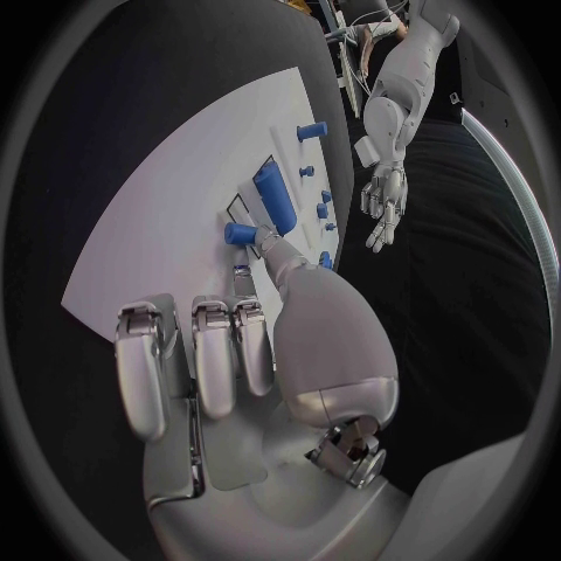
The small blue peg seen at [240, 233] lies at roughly 0.129 metres from the camera.
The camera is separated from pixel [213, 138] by 0.109 metres.
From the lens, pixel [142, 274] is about 0.084 metres away.
